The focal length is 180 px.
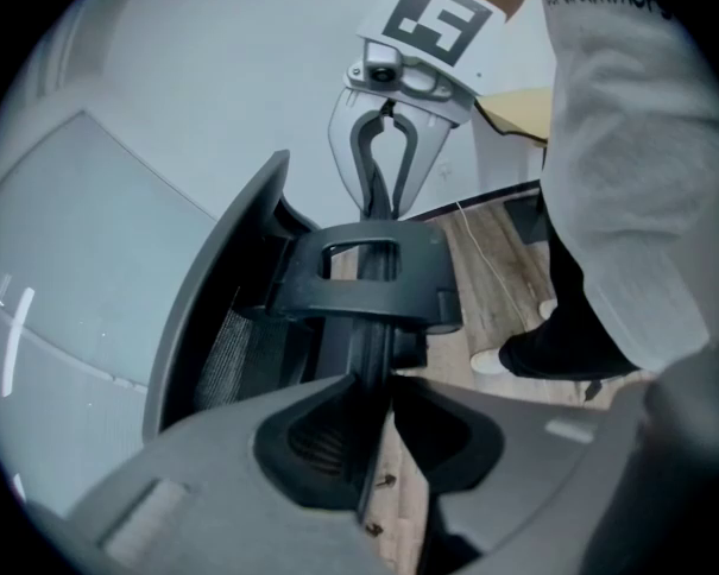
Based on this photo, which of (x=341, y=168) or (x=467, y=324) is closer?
(x=341, y=168)

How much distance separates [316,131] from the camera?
0.710m

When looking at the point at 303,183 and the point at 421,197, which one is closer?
the point at 303,183

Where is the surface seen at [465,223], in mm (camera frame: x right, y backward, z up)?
(711, -1068, 432)

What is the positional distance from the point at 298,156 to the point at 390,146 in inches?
19.28

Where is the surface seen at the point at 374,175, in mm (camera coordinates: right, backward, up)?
(16, -172, 119)

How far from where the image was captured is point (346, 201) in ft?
3.544

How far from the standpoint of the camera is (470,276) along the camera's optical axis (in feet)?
3.019

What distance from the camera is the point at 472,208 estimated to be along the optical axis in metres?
1.085

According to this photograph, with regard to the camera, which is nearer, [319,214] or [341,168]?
[341,168]

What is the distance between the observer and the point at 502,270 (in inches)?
32.84

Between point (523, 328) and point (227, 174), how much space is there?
1.822 metres

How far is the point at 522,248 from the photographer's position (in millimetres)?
807

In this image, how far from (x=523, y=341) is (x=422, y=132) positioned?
80.3cm

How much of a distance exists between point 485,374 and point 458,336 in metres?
0.229

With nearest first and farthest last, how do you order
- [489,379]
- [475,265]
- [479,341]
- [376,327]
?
1. [376,327]
2. [489,379]
3. [479,341]
4. [475,265]

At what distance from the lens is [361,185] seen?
16.0cm

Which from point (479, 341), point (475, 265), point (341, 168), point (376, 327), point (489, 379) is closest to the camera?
point (376, 327)

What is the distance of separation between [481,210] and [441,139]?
1.255m

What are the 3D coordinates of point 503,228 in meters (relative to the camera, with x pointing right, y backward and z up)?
(0.897, -0.912, 0.373)

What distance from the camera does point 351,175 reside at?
0.157 metres

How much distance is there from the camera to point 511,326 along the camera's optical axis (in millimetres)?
707

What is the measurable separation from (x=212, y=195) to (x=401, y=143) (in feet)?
3.941
